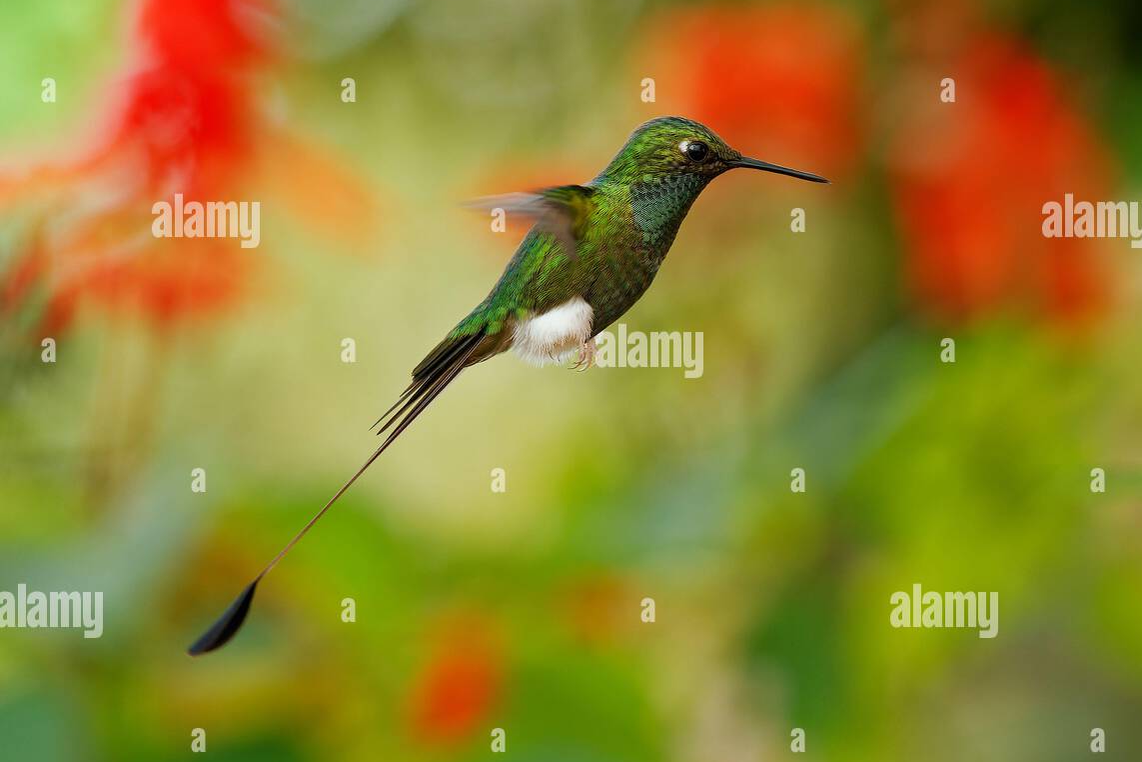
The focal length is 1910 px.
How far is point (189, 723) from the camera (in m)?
0.36
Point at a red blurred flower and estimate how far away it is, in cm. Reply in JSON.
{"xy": [983, 157], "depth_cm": 41.4}
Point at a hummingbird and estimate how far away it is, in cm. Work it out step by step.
Pixel: (558, 283)
Edge pixels: (194, 642), (713, 132)
Size in the image = √((713 − 194)² + (642 − 132)²) = 728 px
Actual size ≈ 9.9 cm
Distance from the camera = focal length × actual size ÷ size in the image = 1910 × 9.9 ÷ 728 = 26.0 cm
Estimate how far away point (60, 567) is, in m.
0.37
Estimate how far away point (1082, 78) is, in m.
0.42
